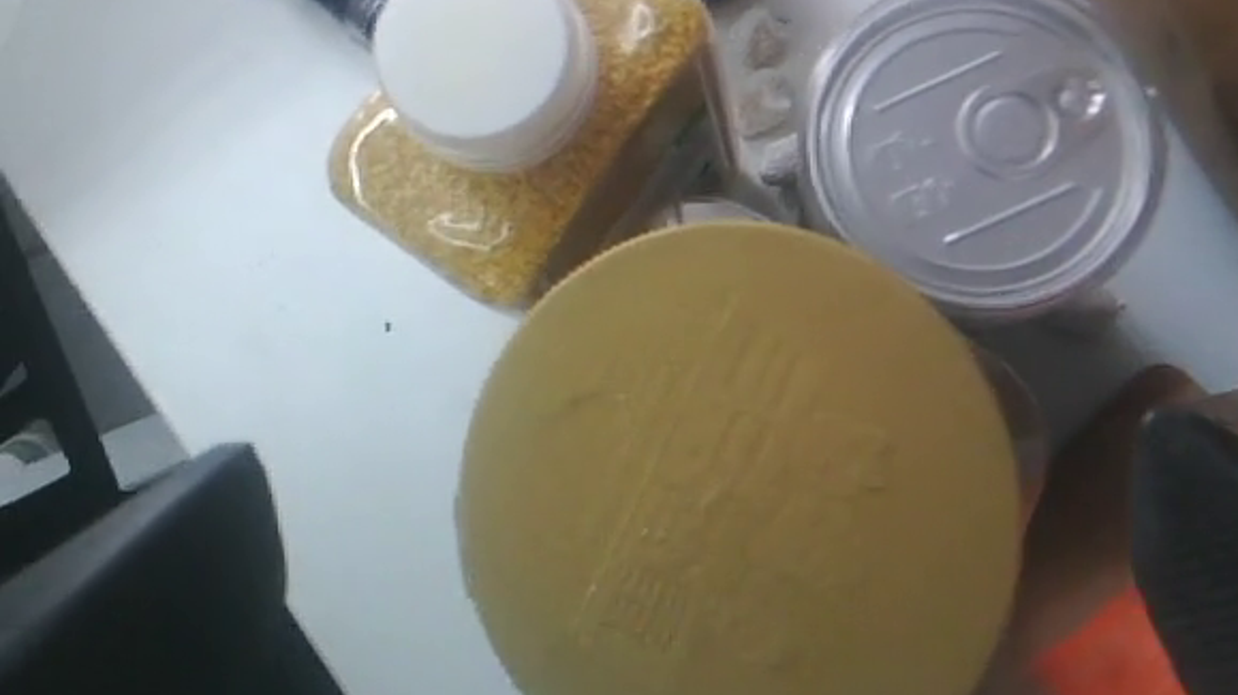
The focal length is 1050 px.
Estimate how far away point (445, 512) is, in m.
0.334
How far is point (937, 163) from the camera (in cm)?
22.0
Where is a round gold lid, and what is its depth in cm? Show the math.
Pixel: (738, 501)
Opposite edges: (458, 512), (1016, 512)
Size in pixels = 1016 - 458 = 558 px
True size: about 9.0 cm
Depth = focal length * true size / size in pixels = 1050 * 9.0 / 558 = 16.9 cm
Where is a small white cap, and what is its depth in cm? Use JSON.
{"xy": [486, 58], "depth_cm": 19.1}
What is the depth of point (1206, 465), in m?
0.104
